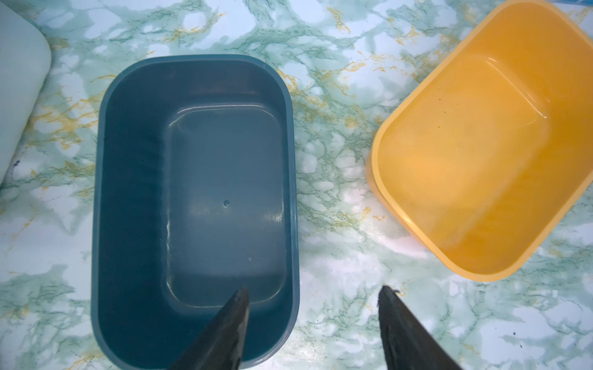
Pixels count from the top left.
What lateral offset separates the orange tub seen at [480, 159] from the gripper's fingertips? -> right: 8.1 in
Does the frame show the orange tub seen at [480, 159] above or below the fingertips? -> above
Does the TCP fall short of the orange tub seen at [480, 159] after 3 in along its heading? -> yep
